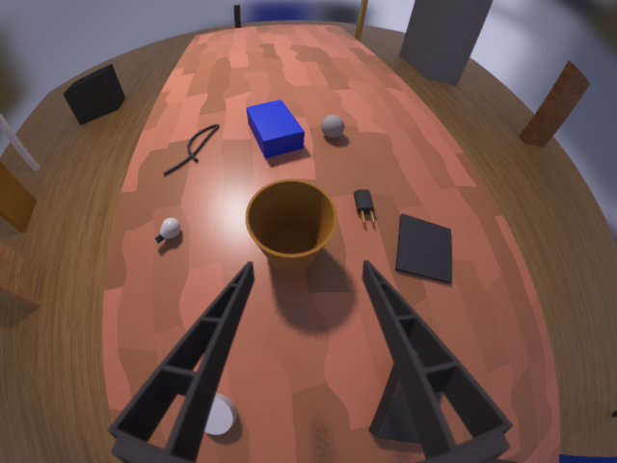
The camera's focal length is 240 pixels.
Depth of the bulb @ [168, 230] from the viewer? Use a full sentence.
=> Seen from the camera, the bulb @ [168, 230] lies at a depth of 26.4 centimeters.
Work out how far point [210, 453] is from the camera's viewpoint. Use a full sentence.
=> Seen from the camera, point [210, 453] lies at a depth of 16.4 centimeters.
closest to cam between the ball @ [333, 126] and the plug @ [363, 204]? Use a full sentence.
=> Between the ball @ [333, 126] and the plug @ [363, 204], the one closer to the camera is the plug.
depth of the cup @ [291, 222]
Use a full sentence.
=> The camera sees the cup @ [291, 222] at a depth of 29.2 centimeters.
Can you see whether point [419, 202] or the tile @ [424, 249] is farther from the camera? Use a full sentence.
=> Ranking point [419, 202] and the tile @ [424, 249] by depth, the farther comes out as point [419, 202].
